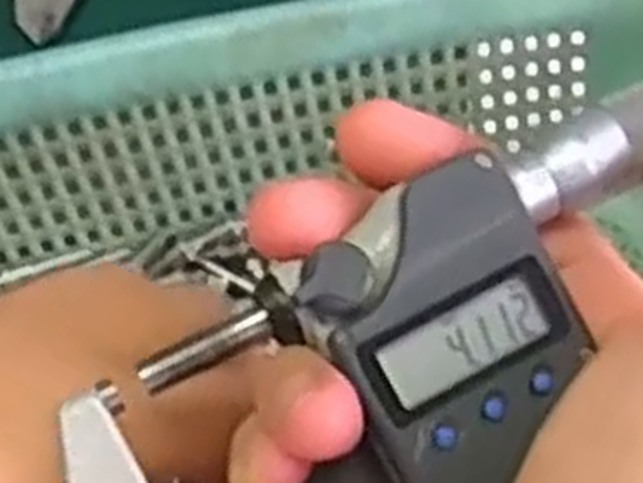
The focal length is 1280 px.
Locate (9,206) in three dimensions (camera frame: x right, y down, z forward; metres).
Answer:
(-0.080, -0.009, 0.347)

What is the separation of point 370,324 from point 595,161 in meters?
0.053

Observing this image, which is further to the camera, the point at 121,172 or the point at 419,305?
the point at 121,172

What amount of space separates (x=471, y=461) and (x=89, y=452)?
6.2cm

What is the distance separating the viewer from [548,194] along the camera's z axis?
23.0cm

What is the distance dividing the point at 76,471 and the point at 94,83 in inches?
5.33

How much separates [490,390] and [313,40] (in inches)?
5.37

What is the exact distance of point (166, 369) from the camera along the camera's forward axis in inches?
8.61

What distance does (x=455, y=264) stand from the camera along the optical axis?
21.6 centimetres

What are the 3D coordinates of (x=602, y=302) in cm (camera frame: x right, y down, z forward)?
(5.2, 1.1, 23.1)

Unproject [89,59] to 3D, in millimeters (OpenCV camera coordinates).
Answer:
(-56, -44, 323)

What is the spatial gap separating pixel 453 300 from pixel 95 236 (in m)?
0.165

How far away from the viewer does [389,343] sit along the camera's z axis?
0.703 ft

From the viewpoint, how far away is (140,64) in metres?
0.323

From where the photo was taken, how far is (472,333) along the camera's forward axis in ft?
0.713

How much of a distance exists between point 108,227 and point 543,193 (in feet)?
0.525

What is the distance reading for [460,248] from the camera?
216mm

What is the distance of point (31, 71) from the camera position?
32.5cm

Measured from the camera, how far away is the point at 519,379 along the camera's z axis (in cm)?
21.4
